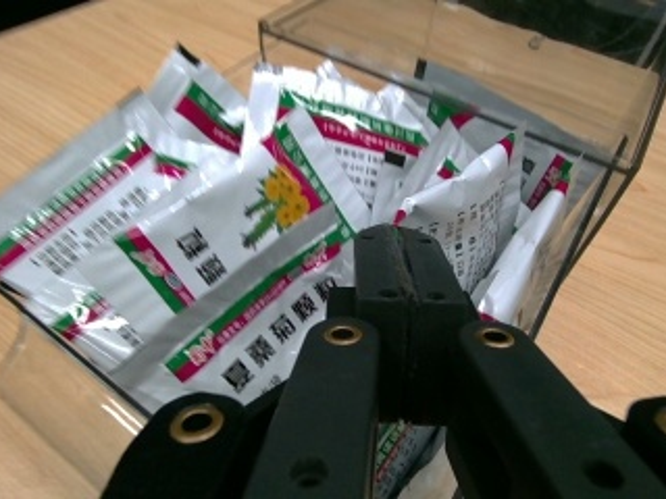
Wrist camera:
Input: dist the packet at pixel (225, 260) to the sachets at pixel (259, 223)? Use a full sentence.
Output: The vector from the packet at pixel (225, 260) to the sachets at pixel (259, 223) has a length of 1.5 cm.
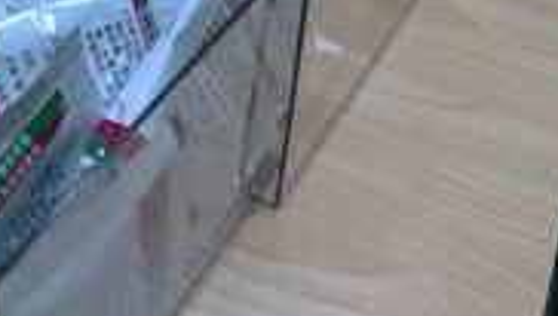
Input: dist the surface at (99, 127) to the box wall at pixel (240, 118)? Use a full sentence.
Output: The vector from the surface at (99, 127) to the box wall at pixel (240, 118) has a length of 5.1 cm.
